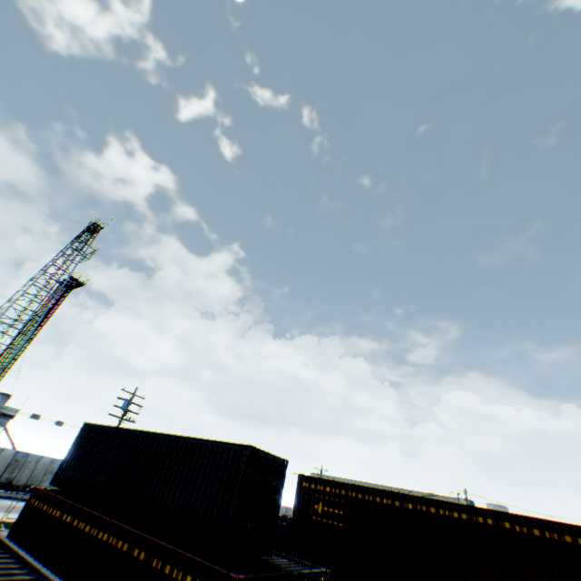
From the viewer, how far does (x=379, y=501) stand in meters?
13.9

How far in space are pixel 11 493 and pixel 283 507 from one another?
52.5 m

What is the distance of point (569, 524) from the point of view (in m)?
10.7

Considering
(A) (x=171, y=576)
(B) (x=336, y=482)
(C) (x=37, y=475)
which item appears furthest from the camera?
(C) (x=37, y=475)

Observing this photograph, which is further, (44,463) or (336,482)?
(44,463)

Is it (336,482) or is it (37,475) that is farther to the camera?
(37,475)

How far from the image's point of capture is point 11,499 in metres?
26.6

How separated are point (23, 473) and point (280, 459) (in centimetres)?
3511

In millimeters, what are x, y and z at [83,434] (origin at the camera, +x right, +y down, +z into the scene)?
(-11414, 7917, 15984)

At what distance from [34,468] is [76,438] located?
24.1m

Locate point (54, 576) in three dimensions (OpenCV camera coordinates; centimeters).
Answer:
(-384, 465, 473)

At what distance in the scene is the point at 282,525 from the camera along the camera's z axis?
25125 mm

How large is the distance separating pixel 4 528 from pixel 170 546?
57.5 feet

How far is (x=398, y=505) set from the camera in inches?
532

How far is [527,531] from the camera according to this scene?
11.1m

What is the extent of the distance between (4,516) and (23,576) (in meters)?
24.2

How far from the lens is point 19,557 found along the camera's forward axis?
532 centimetres

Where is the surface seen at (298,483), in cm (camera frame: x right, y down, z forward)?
(43, 1079, 1625)

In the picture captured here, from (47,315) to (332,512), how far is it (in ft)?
150

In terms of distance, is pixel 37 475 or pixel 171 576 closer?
pixel 171 576

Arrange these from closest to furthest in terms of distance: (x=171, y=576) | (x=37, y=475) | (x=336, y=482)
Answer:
(x=171, y=576) < (x=336, y=482) < (x=37, y=475)

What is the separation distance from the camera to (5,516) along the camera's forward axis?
20.3m

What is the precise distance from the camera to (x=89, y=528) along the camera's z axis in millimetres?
10289
